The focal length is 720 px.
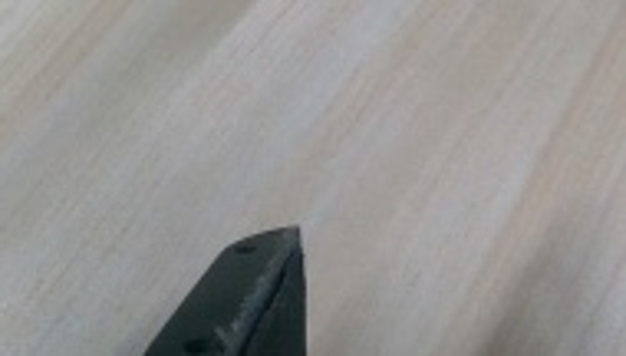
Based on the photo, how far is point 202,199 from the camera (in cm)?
13.3

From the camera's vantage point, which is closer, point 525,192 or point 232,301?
point 232,301

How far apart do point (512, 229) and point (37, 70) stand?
9.2 centimetres

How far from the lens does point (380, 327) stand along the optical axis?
0.124 metres

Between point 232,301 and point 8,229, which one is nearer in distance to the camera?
point 232,301

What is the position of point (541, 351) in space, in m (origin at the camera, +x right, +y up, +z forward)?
(0.041, -0.031, 0.122)

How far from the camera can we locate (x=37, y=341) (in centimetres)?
12.4

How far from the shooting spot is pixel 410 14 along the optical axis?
14.8cm

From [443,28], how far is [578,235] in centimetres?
5.0

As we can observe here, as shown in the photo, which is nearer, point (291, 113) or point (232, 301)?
point (232, 301)

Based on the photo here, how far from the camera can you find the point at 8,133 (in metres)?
0.137

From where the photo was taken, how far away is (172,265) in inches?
5.07

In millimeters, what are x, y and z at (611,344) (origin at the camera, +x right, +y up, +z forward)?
(54, -30, 122)

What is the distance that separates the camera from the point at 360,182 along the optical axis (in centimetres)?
13.4

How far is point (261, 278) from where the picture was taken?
0.082 metres

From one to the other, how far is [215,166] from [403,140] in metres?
0.035

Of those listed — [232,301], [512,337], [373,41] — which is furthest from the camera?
[373,41]

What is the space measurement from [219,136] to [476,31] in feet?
0.183

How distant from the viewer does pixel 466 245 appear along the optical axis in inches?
5.10

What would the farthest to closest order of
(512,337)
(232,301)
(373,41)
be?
1. (373,41)
2. (512,337)
3. (232,301)

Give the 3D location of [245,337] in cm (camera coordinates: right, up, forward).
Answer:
(-0.7, -1.6, 7.3)

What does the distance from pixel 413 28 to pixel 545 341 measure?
68 millimetres
